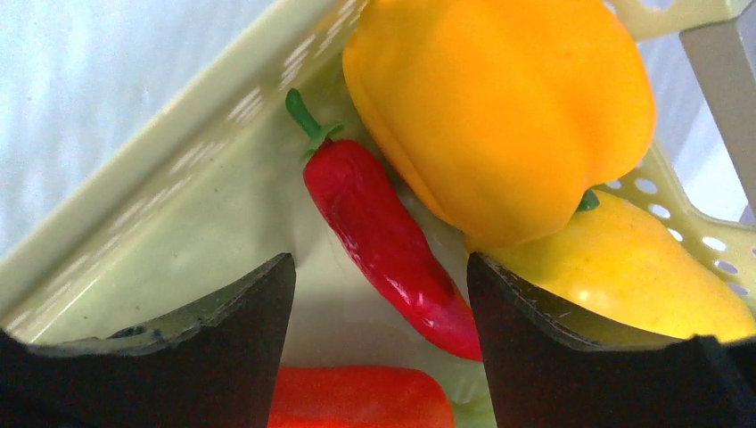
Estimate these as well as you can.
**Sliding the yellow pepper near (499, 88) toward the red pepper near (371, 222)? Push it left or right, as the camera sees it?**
Left.

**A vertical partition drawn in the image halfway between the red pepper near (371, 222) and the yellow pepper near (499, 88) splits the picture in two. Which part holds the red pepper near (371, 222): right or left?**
Left.

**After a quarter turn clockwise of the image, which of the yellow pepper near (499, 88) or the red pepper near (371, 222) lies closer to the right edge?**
The yellow pepper.

